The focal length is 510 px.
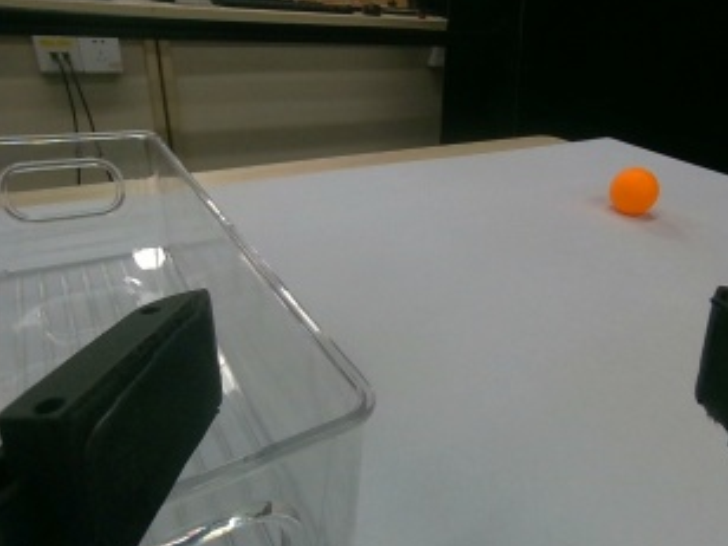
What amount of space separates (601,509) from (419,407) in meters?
0.079

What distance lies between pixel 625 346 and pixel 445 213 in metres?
0.186

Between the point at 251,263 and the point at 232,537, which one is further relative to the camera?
the point at 251,263

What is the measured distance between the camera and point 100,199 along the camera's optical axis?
0.307m

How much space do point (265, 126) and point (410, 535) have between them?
5.135 feet

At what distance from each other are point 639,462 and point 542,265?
0.167m

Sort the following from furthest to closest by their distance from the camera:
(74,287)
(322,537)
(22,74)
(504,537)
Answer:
(22,74), (74,287), (504,537), (322,537)

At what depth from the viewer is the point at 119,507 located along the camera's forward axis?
0.206ft

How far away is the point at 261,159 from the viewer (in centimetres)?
163.9

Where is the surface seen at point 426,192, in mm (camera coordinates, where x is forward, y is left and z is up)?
(450, -56, 71)

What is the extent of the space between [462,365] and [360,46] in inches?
62.70

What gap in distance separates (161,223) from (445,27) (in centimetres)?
142.5

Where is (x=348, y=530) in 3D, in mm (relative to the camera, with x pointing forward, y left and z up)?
(132, 4, -67)

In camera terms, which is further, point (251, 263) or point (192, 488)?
point (251, 263)

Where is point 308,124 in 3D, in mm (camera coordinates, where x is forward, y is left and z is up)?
(1667, 174, 477)

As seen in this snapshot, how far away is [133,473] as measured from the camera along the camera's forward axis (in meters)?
0.065

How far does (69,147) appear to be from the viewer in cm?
29.1

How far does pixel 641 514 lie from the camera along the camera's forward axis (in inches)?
6.85

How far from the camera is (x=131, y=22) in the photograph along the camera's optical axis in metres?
1.293

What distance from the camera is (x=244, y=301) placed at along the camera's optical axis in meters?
0.188

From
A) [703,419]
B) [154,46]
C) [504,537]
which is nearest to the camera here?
[504,537]

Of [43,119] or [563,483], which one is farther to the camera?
[43,119]

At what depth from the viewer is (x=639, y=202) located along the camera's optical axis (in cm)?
41.3
